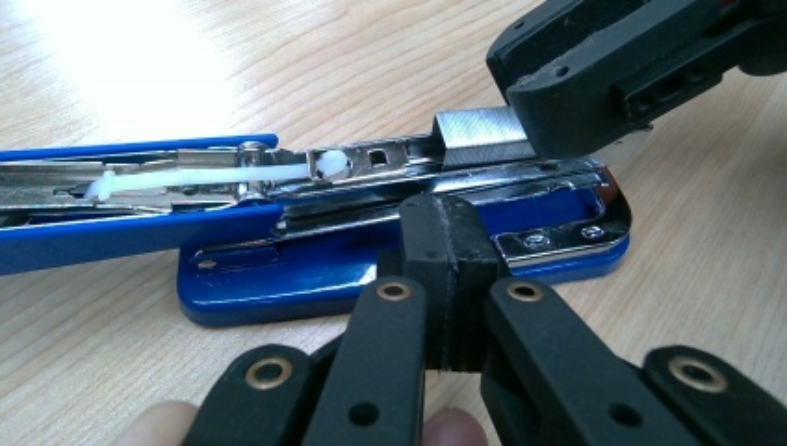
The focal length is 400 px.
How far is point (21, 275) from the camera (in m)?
0.113
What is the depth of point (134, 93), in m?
0.158
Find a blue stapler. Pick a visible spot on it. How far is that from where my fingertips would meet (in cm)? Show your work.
Where the fingertips would meet: pixel (427, 250), depth ~ 11.4 cm
Blue stapler: pixel (277, 218), depth ~ 9.6 cm
Ahead = object depth - fingertip depth = 9.6 - 11.4 = -1.8 cm
Right of the fingertips ~ -3.7 cm
Down from the fingertips ~ -0.9 cm
Total distance = sqrt(ahead**2 + right**2 + down**2) = sqrt((-1.8)**2 + (-3.7)**2 + (-0.9)**2) = 4.2 cm
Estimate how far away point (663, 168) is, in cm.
15.5
